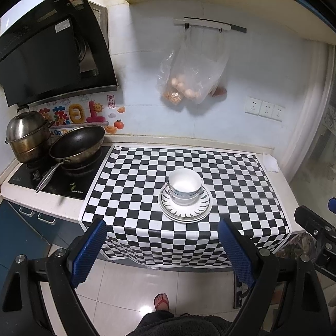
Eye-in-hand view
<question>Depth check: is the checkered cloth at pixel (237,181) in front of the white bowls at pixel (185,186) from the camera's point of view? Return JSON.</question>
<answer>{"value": false}</answer>
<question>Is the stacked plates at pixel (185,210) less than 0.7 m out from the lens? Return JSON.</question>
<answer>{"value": true}</answer>
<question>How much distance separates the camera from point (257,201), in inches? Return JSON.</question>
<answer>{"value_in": 23.9}</answer>
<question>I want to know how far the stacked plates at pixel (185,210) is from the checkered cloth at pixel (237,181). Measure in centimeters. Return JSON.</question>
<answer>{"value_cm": 32.9}</answer>
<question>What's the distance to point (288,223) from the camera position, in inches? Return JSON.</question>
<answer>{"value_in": 20.0}</answer>
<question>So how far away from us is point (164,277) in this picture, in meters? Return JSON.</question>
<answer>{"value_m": 0.991}</answer>
